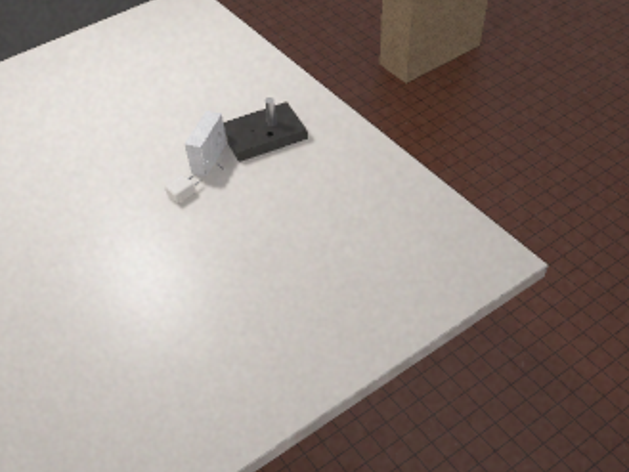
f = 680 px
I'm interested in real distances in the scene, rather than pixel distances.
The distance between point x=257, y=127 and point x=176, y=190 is 196 mm.
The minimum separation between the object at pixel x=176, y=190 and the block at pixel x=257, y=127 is 78 mm.
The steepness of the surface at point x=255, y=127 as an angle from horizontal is 1 deg.
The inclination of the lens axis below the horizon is 48 deg.
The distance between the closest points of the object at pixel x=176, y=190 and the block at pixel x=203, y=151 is 12 mm.
